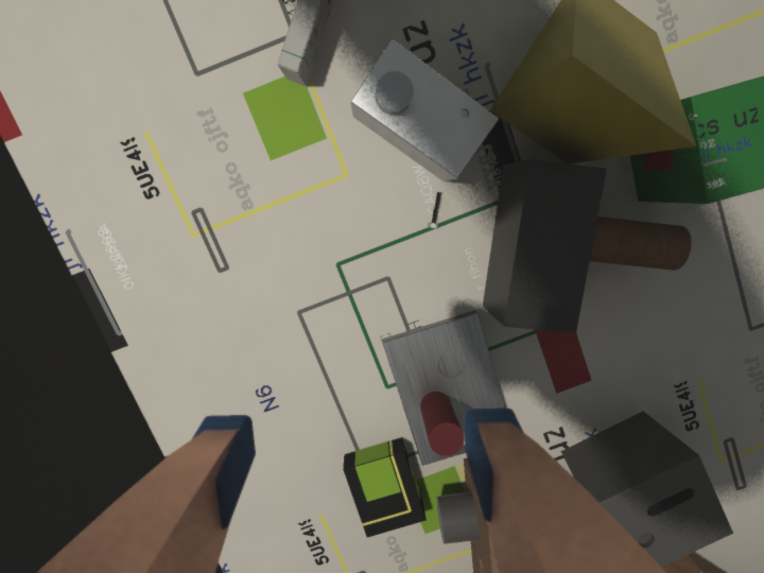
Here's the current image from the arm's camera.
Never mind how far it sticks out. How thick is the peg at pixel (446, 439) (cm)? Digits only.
2
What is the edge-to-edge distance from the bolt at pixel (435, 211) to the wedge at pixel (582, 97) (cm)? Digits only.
6
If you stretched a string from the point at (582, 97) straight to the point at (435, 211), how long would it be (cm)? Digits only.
13
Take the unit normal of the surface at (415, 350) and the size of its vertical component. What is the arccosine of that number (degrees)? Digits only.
0
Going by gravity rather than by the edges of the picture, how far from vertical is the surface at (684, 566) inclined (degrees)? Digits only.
0
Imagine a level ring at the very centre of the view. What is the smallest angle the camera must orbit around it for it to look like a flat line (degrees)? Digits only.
79
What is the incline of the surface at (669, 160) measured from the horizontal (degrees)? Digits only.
90
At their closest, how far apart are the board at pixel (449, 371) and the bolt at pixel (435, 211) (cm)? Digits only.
7
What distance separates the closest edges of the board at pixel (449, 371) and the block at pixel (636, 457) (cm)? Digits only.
4
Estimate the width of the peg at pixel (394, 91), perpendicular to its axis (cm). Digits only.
2
